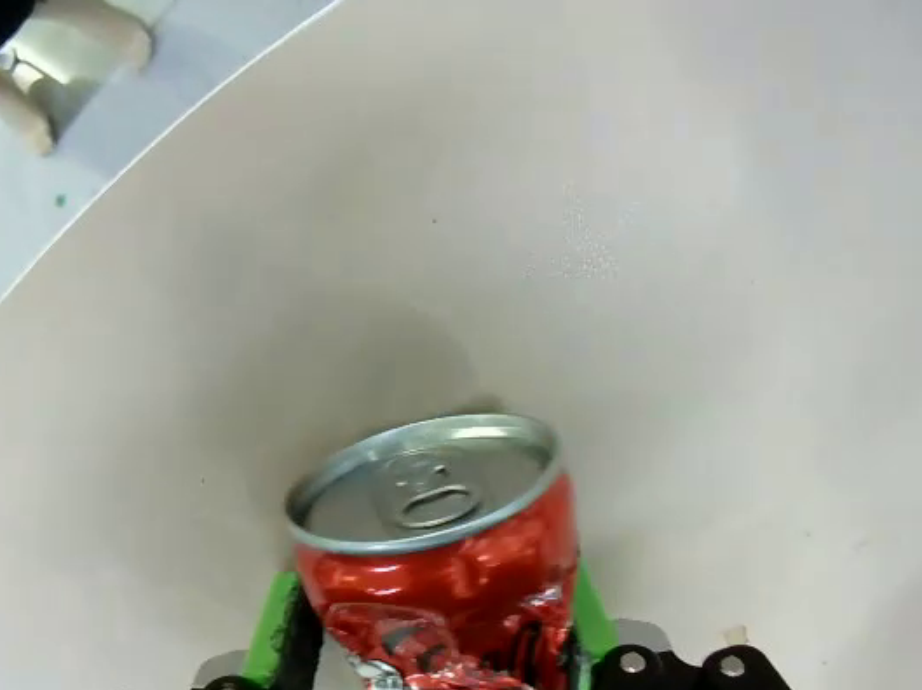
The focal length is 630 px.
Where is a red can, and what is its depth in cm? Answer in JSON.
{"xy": [436, 535], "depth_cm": 11.1}
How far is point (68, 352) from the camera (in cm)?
13.4
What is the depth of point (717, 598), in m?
0.152
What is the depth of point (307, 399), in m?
0.137
